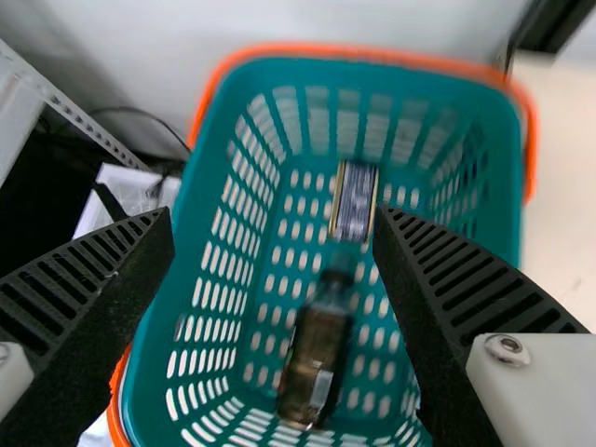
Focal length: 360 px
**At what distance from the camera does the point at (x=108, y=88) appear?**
692 millimeters.

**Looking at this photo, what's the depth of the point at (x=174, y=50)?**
I'd estimate 541 millimeters.

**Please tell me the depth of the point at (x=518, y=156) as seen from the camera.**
It's about 272 millimeters away.

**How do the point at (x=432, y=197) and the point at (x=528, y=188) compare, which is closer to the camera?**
Should be the point at (x=528, y=188).

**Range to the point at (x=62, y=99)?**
626 millimeters from the camera.

